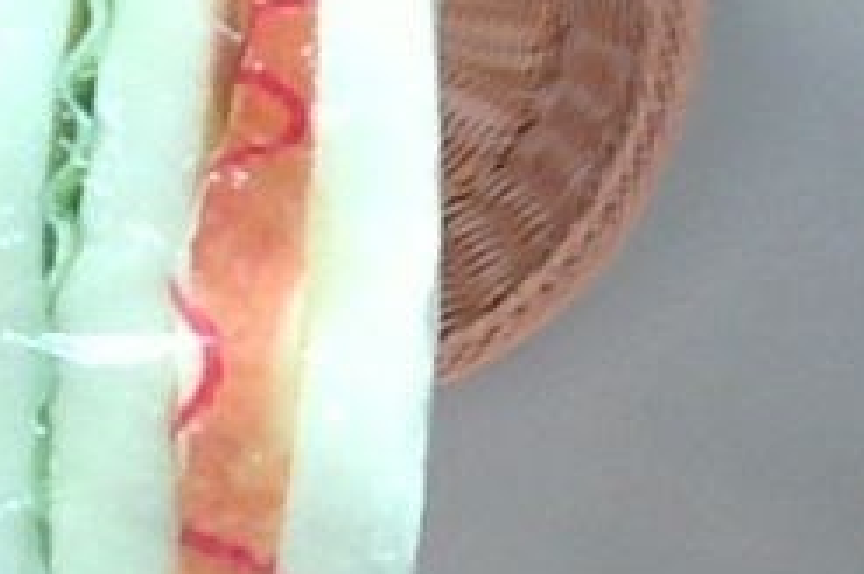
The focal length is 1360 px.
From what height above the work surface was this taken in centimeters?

~45.3 cm

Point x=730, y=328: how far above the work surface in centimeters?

~0.0 cm

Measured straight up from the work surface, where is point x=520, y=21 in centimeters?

~1.6 cm

